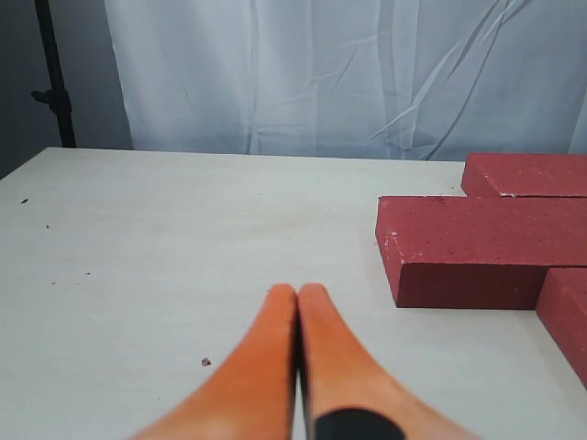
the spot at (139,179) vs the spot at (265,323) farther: spot at (139,179)
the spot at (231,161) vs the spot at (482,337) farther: spot at (231,161)
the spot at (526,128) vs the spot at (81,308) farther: spot at (526,128)
